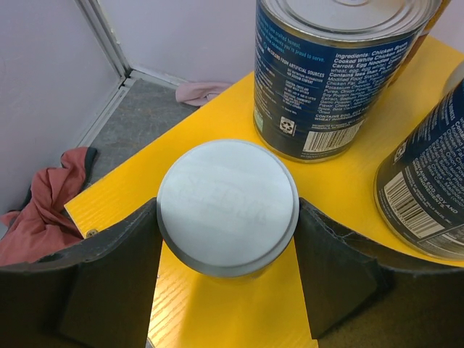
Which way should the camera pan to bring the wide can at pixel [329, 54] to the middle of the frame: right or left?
right
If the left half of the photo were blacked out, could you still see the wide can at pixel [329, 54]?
yes
